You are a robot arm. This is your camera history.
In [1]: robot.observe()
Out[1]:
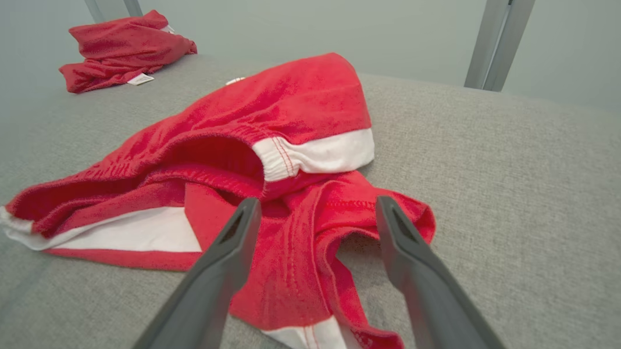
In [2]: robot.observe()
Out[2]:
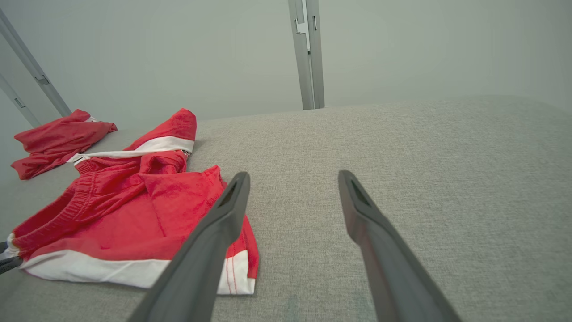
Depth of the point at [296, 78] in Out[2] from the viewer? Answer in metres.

About 0.688 m.

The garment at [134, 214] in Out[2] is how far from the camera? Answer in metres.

About 0.248 m.

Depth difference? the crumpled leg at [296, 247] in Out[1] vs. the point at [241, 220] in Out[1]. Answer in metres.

About 0.031 m.

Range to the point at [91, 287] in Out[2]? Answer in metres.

About 0.193 m.

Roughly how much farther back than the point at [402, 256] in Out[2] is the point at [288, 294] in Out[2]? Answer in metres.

About 0.099 m.

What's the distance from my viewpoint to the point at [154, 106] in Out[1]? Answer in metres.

About 0.328 m.

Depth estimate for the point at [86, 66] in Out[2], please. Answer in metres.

About 0.766 m.

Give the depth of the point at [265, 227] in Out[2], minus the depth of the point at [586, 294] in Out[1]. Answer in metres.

0.074 m.

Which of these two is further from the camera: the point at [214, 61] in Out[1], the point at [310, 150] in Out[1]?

The point at [214, 61] in Out[1].

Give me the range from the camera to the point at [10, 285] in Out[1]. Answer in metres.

About 0.175 m.

